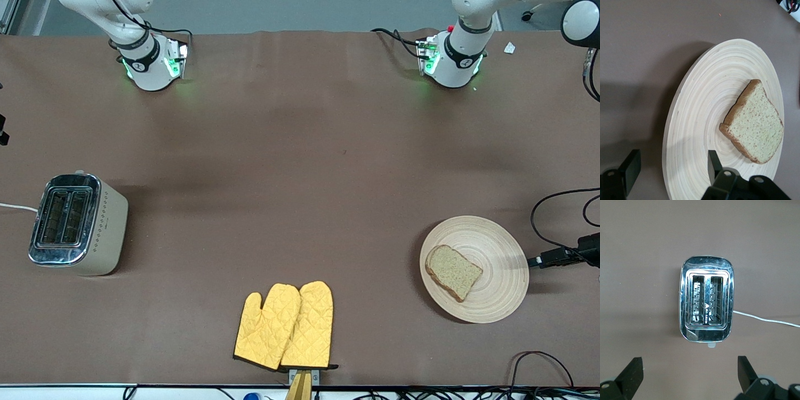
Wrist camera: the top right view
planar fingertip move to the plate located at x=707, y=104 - 46 millimeters to the right, 51 millimeters up.
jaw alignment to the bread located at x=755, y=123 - 143 millimeters to the right, 11 millimeters up.
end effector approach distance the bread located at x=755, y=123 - 133 millimeters.
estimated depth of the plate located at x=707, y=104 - 243 millimeters.
